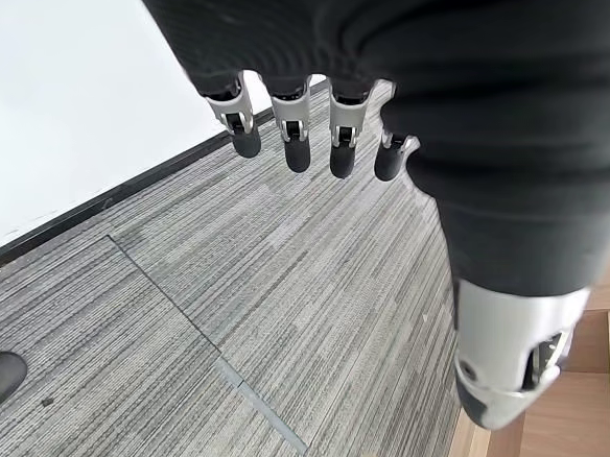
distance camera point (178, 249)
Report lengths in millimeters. About 595mm from the camera.
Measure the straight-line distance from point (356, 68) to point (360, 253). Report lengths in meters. Roughly 0.843m.
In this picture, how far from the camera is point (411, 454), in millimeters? I'd say 813mm.
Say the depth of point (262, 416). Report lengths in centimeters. Somewhere near 59.7cm.
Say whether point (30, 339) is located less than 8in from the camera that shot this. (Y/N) N
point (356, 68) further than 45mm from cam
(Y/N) Y
